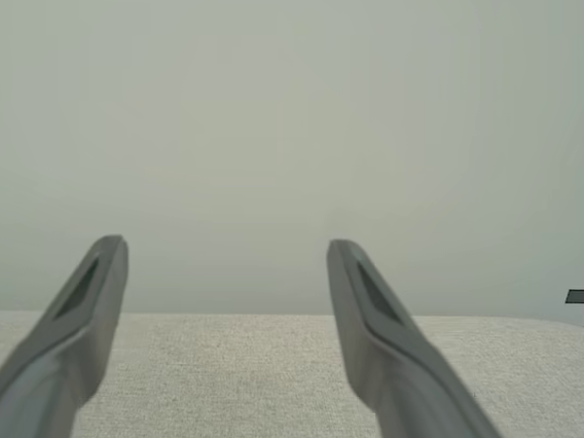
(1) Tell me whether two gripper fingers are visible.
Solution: Yes, two are visible.
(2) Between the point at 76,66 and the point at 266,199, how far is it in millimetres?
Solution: 268 mm
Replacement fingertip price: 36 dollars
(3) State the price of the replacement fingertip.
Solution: 36 dollars
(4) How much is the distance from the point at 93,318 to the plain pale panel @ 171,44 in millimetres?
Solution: 503 mm
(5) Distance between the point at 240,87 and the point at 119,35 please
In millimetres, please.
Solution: 144 mm
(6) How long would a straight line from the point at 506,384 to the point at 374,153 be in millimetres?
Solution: 284 mm
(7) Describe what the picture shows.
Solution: Two grey gripper fingers reach over a pale, speckled surface in front of a plain pale grey-green wall, with a small dark shape at the right edge.
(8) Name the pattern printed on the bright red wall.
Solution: The wall is plain pale grey, not red.
